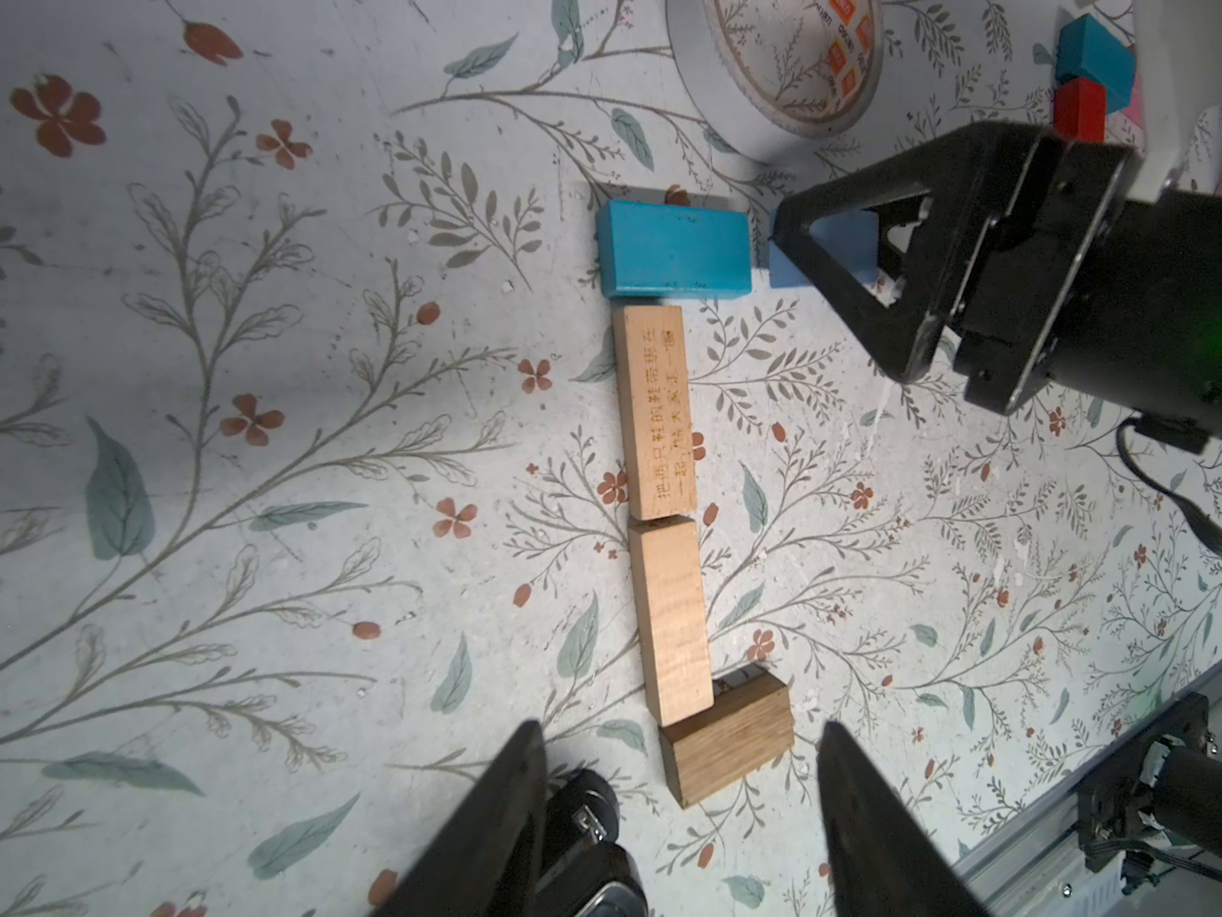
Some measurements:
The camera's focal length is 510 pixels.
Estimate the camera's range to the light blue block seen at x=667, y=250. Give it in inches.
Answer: Estimated at 7.4 inches.
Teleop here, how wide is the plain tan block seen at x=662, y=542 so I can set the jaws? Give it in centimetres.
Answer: About 2.7 centimetres across.
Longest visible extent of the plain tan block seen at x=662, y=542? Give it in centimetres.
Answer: I'd put the plain tan block seen at x=662, y=542 at 7.6 centimetres.
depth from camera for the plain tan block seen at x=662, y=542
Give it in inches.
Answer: The camera is 7.8 inches from the plain tan block seen at x=662, y=542.
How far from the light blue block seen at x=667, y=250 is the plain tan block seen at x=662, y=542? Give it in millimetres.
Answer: Roughly 102 millimetres.
